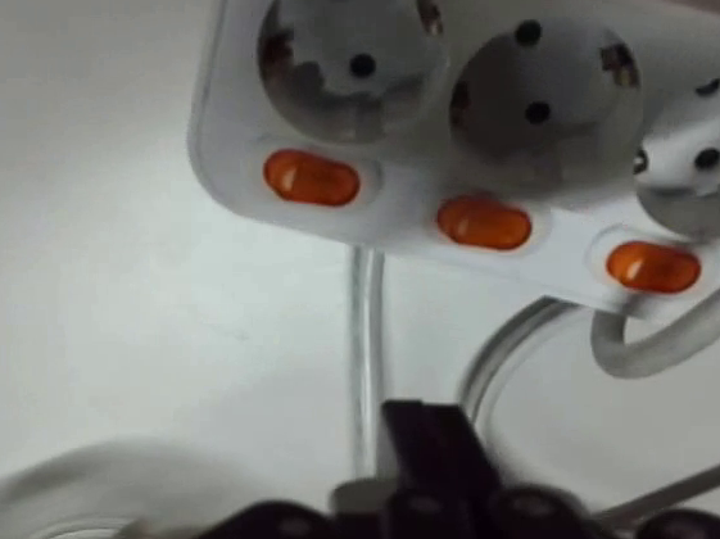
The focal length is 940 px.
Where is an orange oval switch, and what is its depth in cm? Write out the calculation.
Pixel: (312, 180)
Edge pixels: (263, 169), (360, 189)
Span in pixels = √((360 - 263)² + (189 - 169)²) = 99 px
Physical span ≈ 2.3 cm
Distance = focal length × physical span / span in pixels = 940 × 2.3 / 99 = 21.8 cm
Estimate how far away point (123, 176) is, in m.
0.273
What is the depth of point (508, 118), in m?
0.212
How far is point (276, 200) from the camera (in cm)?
22.3
